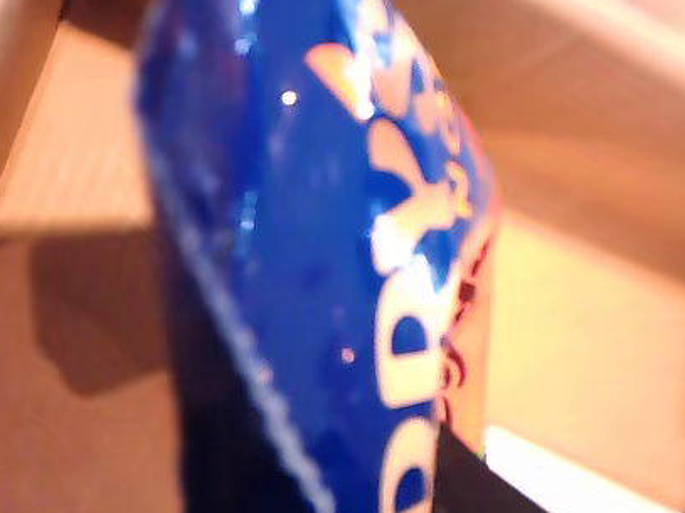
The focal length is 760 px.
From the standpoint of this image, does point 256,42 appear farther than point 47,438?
No

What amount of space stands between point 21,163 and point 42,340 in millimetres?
37

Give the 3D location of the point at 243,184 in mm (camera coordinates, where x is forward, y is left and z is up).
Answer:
(63, 8, 6)

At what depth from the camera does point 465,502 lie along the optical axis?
8.8cm

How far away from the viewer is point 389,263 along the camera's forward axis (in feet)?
0.241

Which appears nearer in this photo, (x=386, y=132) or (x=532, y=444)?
(x=386, y=132)

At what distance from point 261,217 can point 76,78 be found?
0.397 feet

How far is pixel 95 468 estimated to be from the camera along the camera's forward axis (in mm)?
158

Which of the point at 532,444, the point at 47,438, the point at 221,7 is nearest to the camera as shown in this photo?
the point at 221,7

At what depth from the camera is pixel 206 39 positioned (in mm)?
63

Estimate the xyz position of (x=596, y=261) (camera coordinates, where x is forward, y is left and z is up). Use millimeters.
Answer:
(224, -75, -1)

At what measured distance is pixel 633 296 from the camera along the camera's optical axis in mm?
228

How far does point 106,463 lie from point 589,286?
14.0 cm

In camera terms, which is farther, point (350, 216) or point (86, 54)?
point (86, 54)

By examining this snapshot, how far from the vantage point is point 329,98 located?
6.9 cm

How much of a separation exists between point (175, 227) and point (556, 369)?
169 millimetres

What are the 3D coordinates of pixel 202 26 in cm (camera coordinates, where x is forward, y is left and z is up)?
(6.3, 1.2, 1.9)

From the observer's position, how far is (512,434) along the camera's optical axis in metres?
0.200

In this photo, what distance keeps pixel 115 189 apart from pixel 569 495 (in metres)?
0.140

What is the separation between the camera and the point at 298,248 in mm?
66

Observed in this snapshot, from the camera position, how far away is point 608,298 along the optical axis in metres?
0.224

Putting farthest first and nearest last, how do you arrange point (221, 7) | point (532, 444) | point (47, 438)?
point (532, 444) → point (47, 438) → point (221, 7)

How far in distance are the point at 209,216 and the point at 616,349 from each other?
0.615ft
